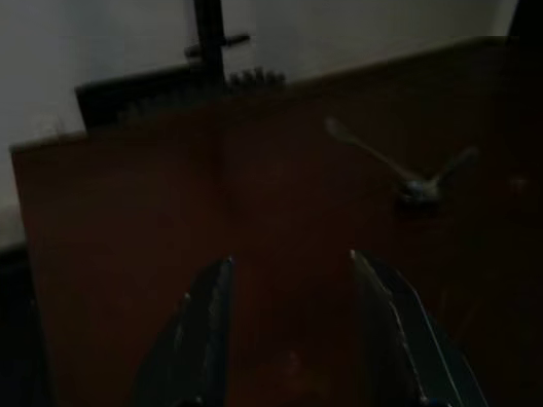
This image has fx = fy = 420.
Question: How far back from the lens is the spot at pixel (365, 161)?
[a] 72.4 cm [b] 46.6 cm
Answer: [b]

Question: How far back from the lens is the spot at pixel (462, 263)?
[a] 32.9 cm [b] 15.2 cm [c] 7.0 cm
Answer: [a]

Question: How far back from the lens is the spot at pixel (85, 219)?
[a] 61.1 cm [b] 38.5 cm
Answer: [b]

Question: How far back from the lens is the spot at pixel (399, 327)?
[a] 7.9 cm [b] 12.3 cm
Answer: [a]

